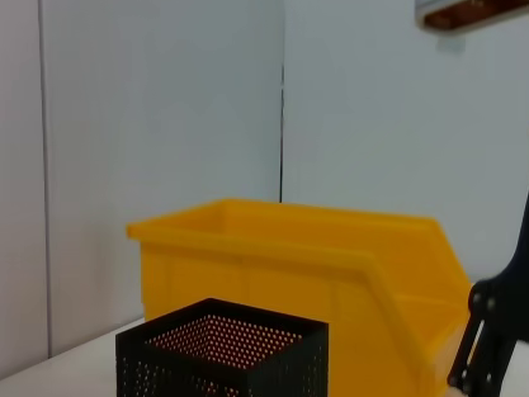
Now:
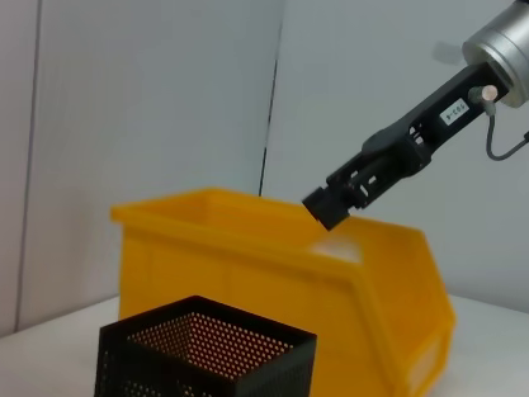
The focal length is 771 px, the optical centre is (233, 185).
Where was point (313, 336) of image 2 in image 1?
[325, 325]
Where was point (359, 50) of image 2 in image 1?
[362, 50]
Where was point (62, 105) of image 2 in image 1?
[73, 133]
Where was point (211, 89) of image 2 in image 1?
[219, 104]
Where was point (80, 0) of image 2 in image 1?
[80, 30]
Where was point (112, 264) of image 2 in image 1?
[138, 284]
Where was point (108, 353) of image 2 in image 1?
[126, 359]
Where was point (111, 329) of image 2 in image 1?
[127, 335]
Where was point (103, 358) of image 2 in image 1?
[122, 363]
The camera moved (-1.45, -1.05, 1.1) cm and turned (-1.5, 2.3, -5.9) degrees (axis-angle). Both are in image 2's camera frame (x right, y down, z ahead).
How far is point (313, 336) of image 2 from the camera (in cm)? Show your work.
In image 1: (325, 325)
Lens distortion: small
Corrected for the turn = (325, 325) rotated by (1.5, -2.3, 5.9) degrees = (280, 311)
Shift in x = 280 - 313 = -33 px
Pixels from centre = 280 - 233 = 47 px
Depth = (focal length * move right - pixels from centre * move ahead) / shift = (771 * (-1.45) - 47 * 1.1) / (-33) = (-1117.95 - 51.7) / (-33) = -1169.65 / (-33) = 35.4 cm
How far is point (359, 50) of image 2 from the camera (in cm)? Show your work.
In image 1: (362, 50)
Lens distortion: small
Corrected for the turn = (362, 50) rotated by (1.5, -2.3, 5.9) degrees = (345, 42)
Shift in x = 345 - 359 = -14 px
Pixels from centre = 345 - 233 = 112 px
Depth = (focal length * move right - pixels from centre * move ahead) / shift = (771 * (-1.45) - 112 * 1.1) / (-14) = (-1117.95 - 123.2) / (-14) = -1241.15 / (-14) = 88.7 cm
